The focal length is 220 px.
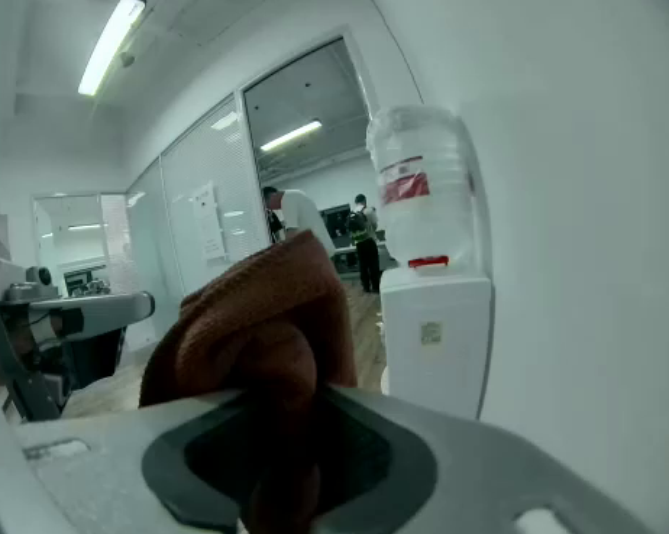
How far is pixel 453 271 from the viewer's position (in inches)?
21.79

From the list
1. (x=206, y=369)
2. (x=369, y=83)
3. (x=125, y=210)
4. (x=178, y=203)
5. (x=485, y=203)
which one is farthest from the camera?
(x=125, y=210)

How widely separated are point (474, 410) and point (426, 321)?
34.6 cm

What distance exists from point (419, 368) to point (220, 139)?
81.26 inches

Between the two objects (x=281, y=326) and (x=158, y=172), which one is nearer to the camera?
(x=281, y=326)

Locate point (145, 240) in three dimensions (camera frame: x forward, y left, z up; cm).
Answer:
(221.9, 245.5, 36.7)

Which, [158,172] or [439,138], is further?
[158,172]

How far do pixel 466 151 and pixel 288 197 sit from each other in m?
1.651

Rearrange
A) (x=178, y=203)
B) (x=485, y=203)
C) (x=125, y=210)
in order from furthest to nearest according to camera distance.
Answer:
(x=125, y=210), (x=178, y=203), (x=485, y=203)

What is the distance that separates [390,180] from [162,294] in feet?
9.589

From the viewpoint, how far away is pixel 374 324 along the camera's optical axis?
2346 millimetres

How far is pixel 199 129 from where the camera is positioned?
1.619 metres

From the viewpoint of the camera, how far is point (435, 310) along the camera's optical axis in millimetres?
549

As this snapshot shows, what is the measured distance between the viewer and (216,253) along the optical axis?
1766 millimetres

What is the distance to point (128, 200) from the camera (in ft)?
7.482

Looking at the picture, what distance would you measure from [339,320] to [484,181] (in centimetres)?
54.6

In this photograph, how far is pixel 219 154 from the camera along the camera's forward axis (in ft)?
5.189

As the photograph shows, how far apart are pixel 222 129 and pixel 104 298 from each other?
200.6 cm

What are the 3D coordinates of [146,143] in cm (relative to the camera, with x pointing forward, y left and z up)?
(192.4, 227.5, 159.8)

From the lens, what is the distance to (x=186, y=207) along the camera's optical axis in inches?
72.07

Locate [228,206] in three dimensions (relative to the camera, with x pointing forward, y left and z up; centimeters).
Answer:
(163.2, 86.5, 51.3)

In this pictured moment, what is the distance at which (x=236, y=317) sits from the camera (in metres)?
0.073
